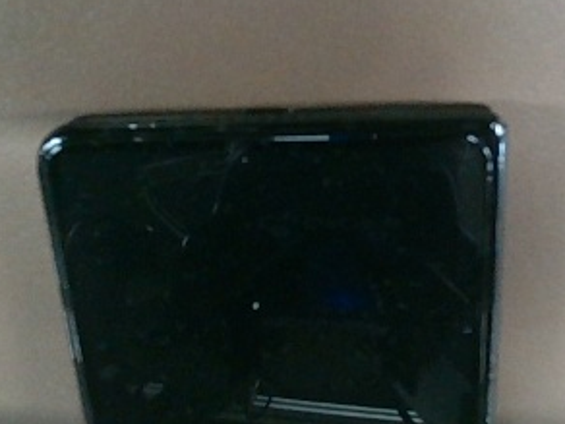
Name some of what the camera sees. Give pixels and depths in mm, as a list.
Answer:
- phone [281,401]: 120 mm

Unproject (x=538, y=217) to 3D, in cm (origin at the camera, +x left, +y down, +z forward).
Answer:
(-4.4, 0.1, 12.5)

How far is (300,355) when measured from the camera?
117mm

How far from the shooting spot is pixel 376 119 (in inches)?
4.14

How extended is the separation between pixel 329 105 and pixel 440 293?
35 mm

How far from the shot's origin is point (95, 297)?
0.394ft

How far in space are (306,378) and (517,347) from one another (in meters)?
0.042

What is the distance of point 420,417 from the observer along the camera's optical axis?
11.7cm

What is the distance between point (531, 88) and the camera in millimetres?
117

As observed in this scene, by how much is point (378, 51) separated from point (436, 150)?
2.2 cm

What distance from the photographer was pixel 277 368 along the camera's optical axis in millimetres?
118

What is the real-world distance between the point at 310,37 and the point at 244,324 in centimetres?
4.5

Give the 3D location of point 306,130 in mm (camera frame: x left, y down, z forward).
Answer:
(-4, -11, 106)

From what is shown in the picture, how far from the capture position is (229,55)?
0.119m

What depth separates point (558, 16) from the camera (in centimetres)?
11.3
